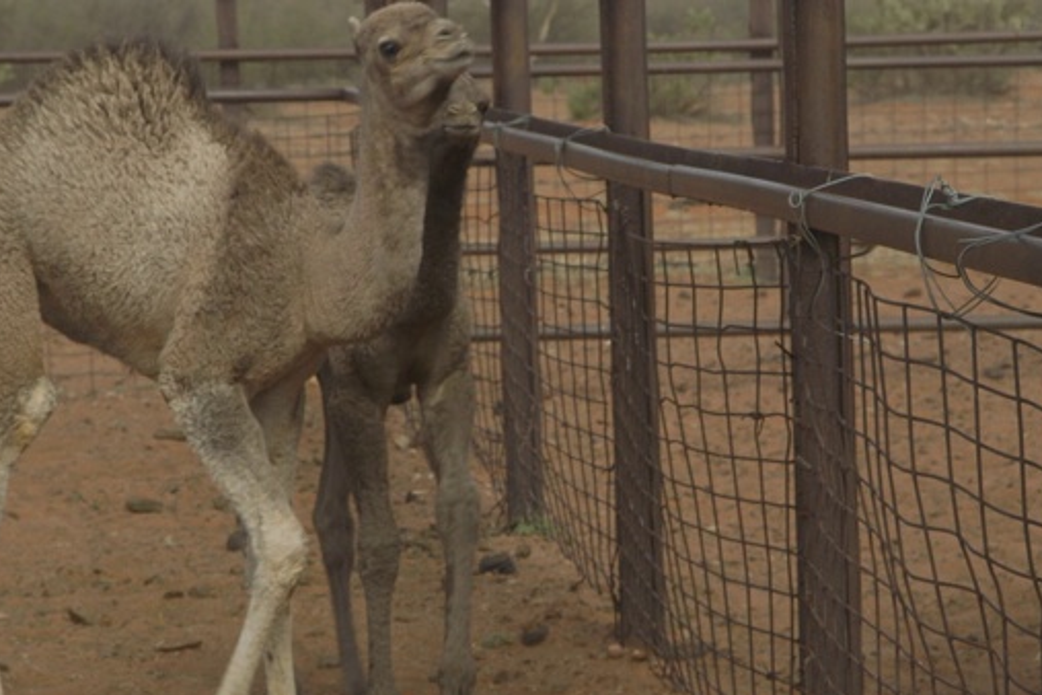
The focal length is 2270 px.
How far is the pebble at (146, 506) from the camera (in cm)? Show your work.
Edge pixels: (124, 505), (163, 505)
Real span: about 14.8 cm
Span in the image = 163 - 124 = 39 px
Distance from the camera = focal length * real span / span in the image = 2270 * 14.8 / 39 = 861.4 cm
